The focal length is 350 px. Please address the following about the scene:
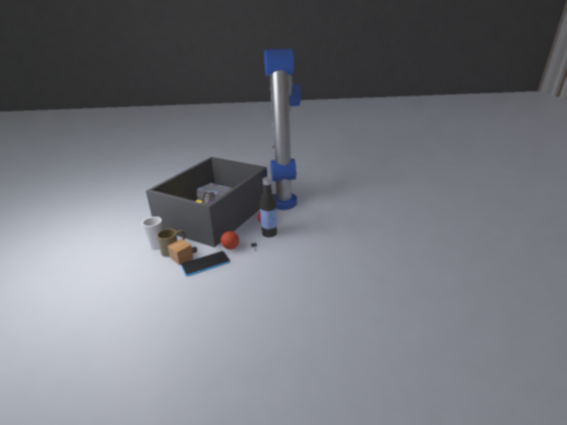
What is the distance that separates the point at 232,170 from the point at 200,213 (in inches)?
16.11

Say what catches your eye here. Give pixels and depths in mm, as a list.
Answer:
- ball (229, 240): 1246 mm
- cup (152, 230): 1246 mm
- phone (205, 263): 1206 mm
- bottle (268, 210): 1293 mm

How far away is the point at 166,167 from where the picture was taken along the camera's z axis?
199.1 centimetres

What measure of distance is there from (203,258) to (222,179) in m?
0.53

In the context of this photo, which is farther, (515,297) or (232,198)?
(232,198)

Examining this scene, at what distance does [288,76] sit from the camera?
1.37m

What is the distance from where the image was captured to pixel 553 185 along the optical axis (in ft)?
5.57

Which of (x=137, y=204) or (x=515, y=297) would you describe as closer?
(x=515, y=297)

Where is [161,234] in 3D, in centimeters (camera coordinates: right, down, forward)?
(-43.5, 7.7, 126.6)

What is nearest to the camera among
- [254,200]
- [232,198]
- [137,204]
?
[232,198]

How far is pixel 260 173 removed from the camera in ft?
4.88

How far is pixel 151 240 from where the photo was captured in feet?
4.16

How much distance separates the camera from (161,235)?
1.27 metres

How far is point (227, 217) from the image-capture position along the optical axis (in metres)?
1.33

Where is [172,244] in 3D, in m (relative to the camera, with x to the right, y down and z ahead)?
(-0.383, 0.111, 1.222)

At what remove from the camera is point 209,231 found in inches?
50.10

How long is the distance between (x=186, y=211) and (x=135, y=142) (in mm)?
1362

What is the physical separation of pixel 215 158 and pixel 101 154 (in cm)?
101.2
